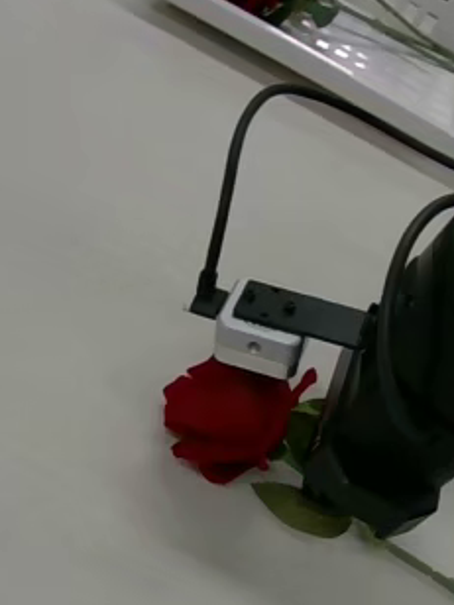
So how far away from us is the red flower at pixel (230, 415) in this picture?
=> About 397 millimetres from the camera.
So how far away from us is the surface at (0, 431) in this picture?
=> About 399 millimetres from the camera.
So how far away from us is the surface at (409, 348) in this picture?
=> About 309 millimetres from the camera.
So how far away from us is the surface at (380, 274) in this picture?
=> About 616 millimetres from the camera.
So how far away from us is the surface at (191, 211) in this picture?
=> About 582 millimetres from the camera.
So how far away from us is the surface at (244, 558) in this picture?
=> About 394 millimetres from the camera.
